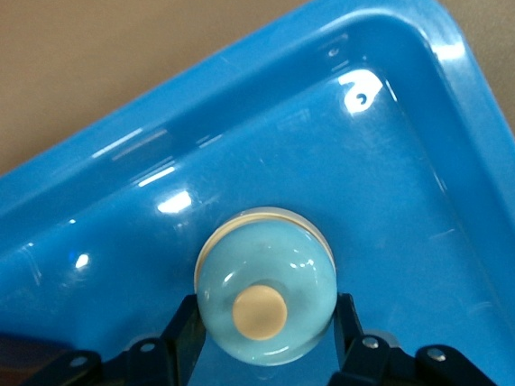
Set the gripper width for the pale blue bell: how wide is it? 5.5 centimeters.
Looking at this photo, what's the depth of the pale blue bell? 12.3 centimeters.
